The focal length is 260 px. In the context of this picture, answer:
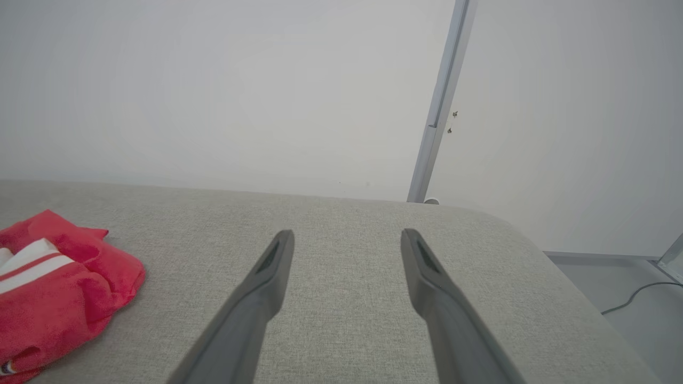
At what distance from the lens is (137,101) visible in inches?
19.03

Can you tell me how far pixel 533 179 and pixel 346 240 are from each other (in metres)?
0.647

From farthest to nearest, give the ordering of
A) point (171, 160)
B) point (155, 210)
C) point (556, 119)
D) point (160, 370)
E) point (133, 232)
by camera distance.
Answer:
1. point (556, 119)
2. point (171, 160)
3. point (155, 210)
4. point (133, 232)
5. point (160, 370)

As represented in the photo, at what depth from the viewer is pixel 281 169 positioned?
0.582 metres

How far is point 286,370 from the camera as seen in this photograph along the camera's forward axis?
190mm

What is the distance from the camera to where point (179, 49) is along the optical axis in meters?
0.449

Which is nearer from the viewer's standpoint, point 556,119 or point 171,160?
point 171,160

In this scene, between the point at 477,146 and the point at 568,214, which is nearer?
the point at 477,146

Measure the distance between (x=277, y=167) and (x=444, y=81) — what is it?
402 mm

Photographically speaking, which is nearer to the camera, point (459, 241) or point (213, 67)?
point (459, 241)

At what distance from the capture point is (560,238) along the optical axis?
0.822m

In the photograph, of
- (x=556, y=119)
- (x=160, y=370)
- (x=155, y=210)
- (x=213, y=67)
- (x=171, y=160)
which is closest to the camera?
(x=160, y=370)

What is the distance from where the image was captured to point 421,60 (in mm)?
496

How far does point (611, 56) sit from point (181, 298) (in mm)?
911

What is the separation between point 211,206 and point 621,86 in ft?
3.036

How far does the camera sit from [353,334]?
0.220 metres

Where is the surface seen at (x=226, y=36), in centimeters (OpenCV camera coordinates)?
(-19.7, -26.8, 44.7)

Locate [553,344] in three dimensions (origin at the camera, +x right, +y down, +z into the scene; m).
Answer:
(0.199, 0.144, 0.236)

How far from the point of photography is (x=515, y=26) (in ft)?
1.684

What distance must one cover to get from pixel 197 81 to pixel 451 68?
1.630 feet

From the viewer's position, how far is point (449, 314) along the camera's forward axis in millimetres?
68

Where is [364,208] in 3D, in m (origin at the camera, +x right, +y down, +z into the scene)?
(0.037, 0.027, 0.413)

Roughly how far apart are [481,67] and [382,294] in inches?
20.98
